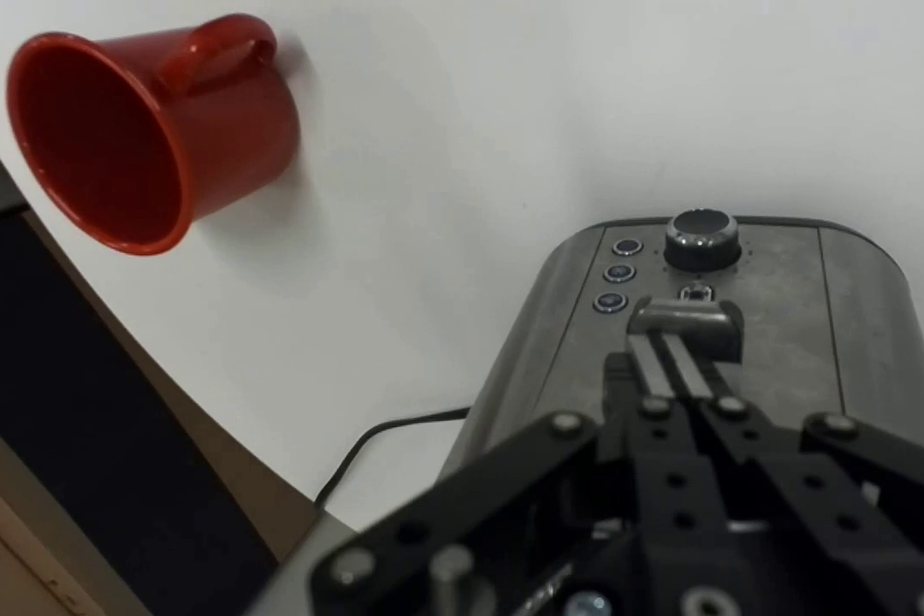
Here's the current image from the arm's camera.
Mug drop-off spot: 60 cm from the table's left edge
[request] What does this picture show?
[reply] A black gripper is reaching over the lever of a grey toaster-like appliance on a white surface, with a red mug lying nearby.
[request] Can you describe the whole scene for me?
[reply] A red mug lies on its side on a white surface with a curved edge. To the right is a grey metallic appliance, which looks like a toaster, with a dial, three small round buttons and a lever. A black mechanical gripper reaches in from the bottom, and a dark cord runs over the edge of the surface.
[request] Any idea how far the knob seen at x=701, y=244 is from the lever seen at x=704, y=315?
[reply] 5.0 cm
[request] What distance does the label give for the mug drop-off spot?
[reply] 60 cm
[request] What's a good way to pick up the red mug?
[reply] Grip it by its handle.
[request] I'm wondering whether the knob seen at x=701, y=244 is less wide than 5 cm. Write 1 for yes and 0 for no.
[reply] 1
